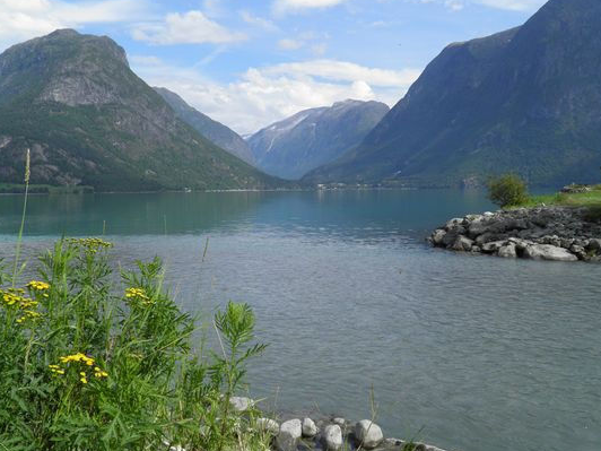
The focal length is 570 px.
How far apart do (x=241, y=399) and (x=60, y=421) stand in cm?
960

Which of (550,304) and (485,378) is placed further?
(550,304)

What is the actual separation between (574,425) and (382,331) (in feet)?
34.8

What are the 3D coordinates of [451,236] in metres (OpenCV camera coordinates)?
(15.23, 1.14, 58.09)

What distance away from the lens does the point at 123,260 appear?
4673cm

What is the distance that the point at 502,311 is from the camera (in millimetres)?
29599

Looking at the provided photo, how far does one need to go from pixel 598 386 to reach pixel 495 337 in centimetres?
603

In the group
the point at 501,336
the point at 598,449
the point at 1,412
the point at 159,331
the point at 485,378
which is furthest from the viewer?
the point at 501,336

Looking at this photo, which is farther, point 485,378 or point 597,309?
point 597,309

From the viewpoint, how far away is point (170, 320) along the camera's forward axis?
8155mm

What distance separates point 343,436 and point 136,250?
43487 millimetres

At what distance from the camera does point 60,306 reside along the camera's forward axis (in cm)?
720

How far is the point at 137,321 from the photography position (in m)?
8.21

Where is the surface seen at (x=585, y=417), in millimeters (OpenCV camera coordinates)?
(7980, 5378, 16241)

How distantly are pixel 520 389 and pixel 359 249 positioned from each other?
38987 mm

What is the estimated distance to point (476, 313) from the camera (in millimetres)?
29022

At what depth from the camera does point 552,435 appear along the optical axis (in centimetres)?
1511

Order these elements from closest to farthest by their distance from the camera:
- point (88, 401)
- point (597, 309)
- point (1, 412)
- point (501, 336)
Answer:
point (1, 412) < point (88, 401) < point (501, 336) < point (597, 309)

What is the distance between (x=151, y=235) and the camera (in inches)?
2743

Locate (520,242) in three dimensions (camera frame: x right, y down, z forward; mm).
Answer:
(19612, 1513, 51503)

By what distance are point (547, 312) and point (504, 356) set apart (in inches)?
348

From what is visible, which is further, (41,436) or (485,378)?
(485,378)

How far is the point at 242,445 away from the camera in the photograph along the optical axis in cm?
820
